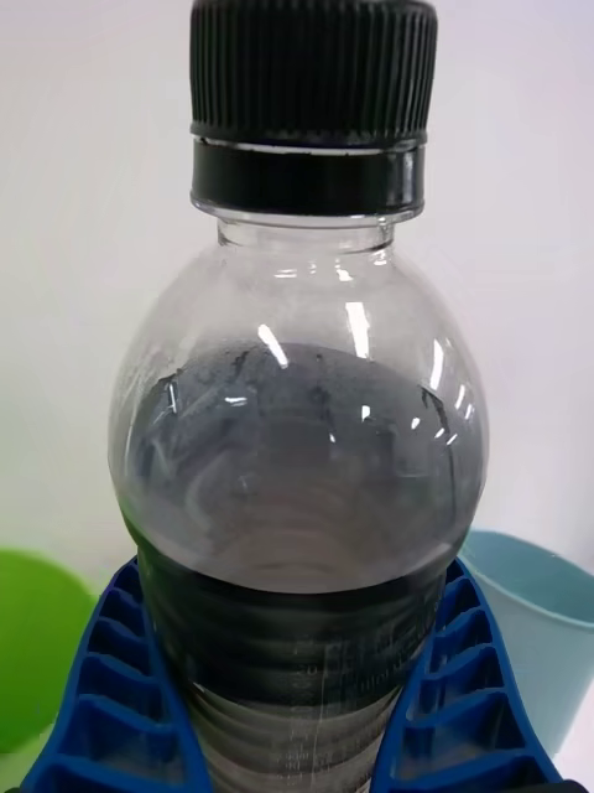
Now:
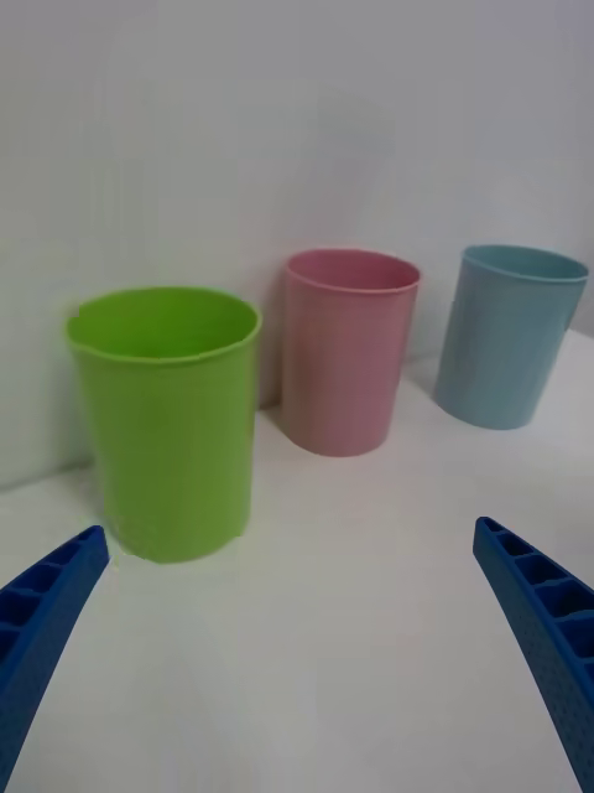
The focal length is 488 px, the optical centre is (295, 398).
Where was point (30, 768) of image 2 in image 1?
out of view
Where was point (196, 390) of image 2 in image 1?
out of view
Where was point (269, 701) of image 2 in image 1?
out of view
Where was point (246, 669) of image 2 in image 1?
out of view
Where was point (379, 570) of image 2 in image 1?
out of view
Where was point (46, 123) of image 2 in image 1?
out of view
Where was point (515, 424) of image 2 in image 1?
out of view
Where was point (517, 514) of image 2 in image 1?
out of view
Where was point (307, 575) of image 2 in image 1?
out of view
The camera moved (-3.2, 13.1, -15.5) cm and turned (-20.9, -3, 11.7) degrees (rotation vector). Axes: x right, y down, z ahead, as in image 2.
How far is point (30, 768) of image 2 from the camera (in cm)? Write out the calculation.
Match in image 1: out of view, so can't triangulate
Depth ≈ 31.8 cm
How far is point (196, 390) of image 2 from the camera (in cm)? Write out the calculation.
Match in image 1: out of view, so can't triangulate
Depth ≈ 37.3 cm
